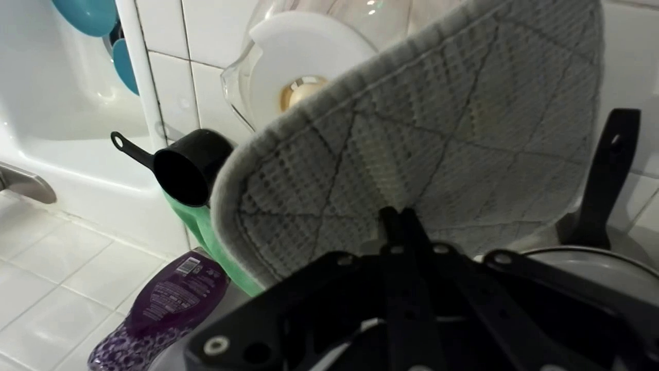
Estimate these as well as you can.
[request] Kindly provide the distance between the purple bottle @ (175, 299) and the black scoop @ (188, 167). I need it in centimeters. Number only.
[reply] 18.7
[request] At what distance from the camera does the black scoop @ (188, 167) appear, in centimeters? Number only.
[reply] 44.0
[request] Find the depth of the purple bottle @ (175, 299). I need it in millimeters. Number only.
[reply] 502
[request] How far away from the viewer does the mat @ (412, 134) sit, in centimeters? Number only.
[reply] 14.1
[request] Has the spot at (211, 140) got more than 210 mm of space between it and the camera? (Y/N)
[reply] Y
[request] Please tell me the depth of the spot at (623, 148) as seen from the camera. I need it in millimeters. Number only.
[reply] 249
